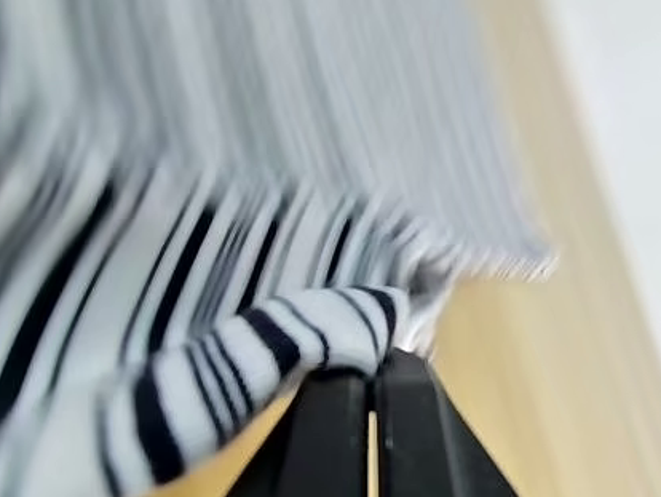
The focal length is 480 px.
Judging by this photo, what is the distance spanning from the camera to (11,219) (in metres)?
0.112

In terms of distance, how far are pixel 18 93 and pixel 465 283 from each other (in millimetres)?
210

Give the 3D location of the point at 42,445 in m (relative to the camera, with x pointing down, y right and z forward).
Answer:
(0.041, -0.060, 0.096)

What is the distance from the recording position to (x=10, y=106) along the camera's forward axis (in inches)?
4.83

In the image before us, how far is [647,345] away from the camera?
21.45 inches

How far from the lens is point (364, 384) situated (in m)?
0.077

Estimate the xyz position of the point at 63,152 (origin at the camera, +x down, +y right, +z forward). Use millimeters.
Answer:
(-23, -67, 126)

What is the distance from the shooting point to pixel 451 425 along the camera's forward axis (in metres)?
0.066

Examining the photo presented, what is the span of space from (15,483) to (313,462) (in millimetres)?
71

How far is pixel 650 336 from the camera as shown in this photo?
569mm

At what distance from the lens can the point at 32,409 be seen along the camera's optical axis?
0.325 ft

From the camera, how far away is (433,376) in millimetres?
77

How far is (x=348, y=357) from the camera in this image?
0.084 metres

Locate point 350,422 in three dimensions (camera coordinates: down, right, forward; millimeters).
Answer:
(25, 3, 67)
